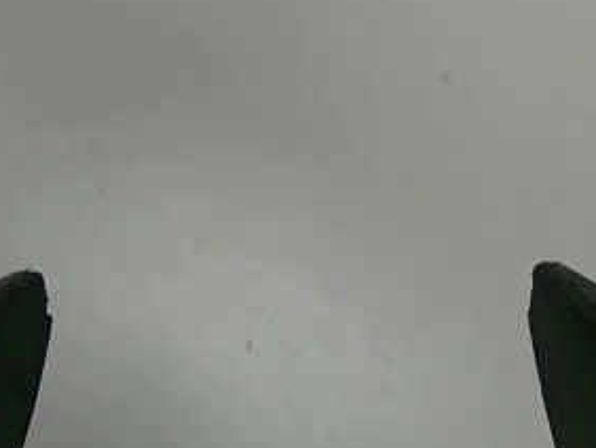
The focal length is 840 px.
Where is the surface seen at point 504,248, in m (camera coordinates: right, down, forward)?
(0.095, 0.011, 0.382)

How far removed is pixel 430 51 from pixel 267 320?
5.79 inches

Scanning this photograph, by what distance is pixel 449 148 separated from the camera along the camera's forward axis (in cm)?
38.2

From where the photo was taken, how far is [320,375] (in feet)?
1.141

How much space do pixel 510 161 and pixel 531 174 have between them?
0.012 meters

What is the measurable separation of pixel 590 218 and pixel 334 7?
0.519ft

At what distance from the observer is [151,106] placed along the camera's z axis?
34.5cm

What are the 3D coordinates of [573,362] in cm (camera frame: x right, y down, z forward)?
(4.1, 2.0, 12.4)

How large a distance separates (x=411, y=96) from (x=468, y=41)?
0.142 feet

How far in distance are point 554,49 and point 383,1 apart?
9.2 cm

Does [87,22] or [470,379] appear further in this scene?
[470,379]

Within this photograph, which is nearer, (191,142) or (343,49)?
(191,142)

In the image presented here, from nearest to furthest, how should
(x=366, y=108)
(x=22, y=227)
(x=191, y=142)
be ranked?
(x=22, y=227)
(x=191, y=142)
(x=366, y=108)

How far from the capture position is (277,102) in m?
0.361

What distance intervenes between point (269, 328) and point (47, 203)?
0.332 feet

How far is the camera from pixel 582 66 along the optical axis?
41.1 cm

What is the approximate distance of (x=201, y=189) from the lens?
346 millimetres

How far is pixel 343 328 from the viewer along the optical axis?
0.354 m

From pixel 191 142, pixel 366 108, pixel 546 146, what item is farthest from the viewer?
pixel 546 146

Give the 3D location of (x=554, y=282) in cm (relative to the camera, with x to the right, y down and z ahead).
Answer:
(4.1, 0.9, 13.4)

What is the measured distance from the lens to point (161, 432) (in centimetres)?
32.6

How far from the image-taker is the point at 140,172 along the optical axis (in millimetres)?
339

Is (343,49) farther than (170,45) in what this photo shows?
Yes
